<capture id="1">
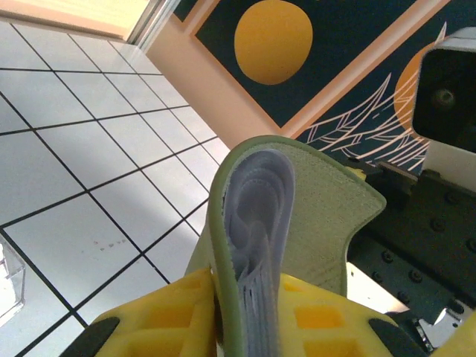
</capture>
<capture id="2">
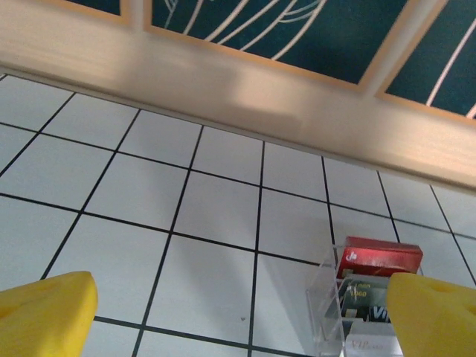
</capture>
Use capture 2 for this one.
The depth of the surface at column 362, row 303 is 27.0 cm.
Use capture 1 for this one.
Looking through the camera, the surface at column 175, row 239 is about 40.1 cm away.
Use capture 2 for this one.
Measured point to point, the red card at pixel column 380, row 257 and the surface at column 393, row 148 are 28.6 cm apart.
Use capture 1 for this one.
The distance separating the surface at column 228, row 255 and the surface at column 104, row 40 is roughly 68.2 cm.
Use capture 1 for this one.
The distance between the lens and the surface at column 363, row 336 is 5.8 cm.
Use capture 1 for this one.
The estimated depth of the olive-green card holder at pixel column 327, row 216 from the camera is 14.3 cm.
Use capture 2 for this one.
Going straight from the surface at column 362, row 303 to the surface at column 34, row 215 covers 33.8 cm.
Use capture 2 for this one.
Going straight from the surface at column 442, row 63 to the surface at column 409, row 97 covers 5.8 cm.
